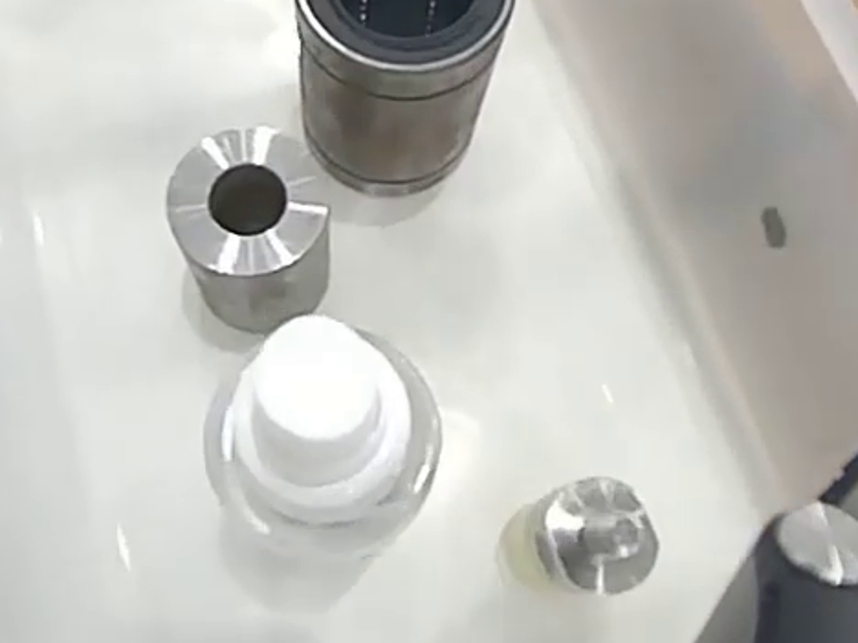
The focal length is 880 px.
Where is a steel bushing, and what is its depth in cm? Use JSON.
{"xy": [252, 248], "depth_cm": 20.2}
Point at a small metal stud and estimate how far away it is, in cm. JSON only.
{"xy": [585, 535], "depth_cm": 18.3}
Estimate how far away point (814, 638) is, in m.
0.076
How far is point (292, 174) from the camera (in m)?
0.208
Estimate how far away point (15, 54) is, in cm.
27.0
